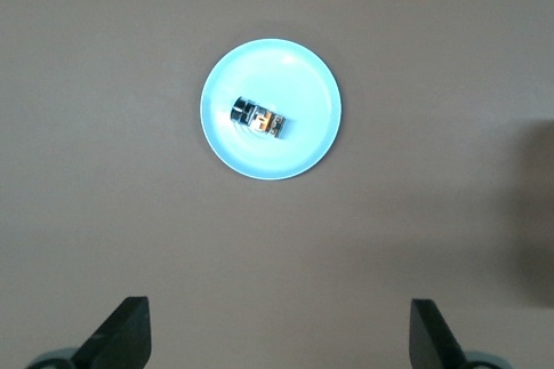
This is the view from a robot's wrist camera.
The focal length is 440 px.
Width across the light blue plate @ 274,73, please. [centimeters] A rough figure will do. About 19 centimeters across.
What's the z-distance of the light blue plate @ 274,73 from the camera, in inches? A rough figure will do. 23 inches or so.
